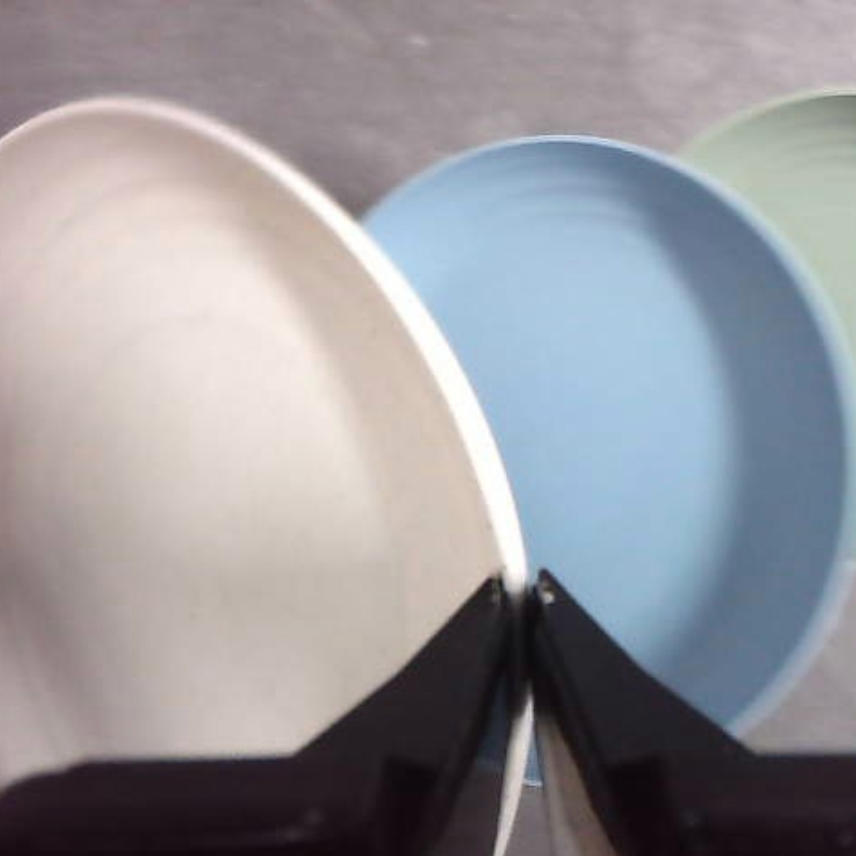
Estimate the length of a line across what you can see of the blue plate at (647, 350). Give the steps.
Actual size ≈ 17.3 cm
Edge pixels: (535, 139), (794, 678)
Size in pixels = √((794 − 535)² + (678 − 139)²) = 598 px
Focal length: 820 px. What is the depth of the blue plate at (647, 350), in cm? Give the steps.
Depth = focal length × actual size / size in pixels = 820 × 17.3 / 598 = 23.7 cm
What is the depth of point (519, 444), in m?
0.280
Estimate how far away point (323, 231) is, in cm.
13.7
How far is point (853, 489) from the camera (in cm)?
21.0
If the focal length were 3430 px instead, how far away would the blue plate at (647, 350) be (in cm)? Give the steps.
Depth = focal length × actual size / size in pixels = 3430 × 17.3 / 598 = 99.2 cm
